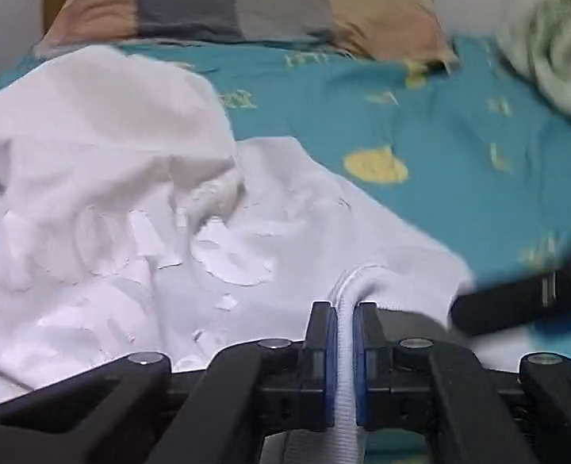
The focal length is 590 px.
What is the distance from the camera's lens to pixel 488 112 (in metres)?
0.583

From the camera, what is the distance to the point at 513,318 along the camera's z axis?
14.3 cm

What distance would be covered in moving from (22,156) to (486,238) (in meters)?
0.298

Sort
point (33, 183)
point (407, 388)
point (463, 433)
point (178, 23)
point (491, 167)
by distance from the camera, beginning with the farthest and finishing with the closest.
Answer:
point (178, 23)
point (491, 167)
point (33, 183)
point (407, 388)
point (463, 433)

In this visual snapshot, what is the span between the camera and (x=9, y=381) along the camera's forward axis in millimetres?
250

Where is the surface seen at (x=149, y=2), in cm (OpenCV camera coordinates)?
(-21.9, -35.1, 86.0)

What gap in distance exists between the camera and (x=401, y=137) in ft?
1.702

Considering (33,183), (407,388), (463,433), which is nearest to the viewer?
(463,433)

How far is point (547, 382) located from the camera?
0.086m

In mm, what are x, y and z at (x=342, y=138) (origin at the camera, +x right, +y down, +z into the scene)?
(50, -82, 516)

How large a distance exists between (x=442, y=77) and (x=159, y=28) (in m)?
0.436

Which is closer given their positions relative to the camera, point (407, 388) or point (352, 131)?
point (407, 388)

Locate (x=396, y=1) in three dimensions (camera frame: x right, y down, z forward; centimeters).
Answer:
(18.4, -38.8, 93.1)

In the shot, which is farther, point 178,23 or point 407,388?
point 178,23

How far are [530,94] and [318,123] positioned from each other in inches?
11.20

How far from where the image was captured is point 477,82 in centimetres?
66.0

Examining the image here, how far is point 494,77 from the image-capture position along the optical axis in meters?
0.679

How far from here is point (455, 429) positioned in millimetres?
75

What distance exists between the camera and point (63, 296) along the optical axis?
10.84 inches

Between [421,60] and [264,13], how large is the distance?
0.287 m

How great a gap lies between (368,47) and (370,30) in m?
0.070

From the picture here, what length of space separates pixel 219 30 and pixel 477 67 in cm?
39.1
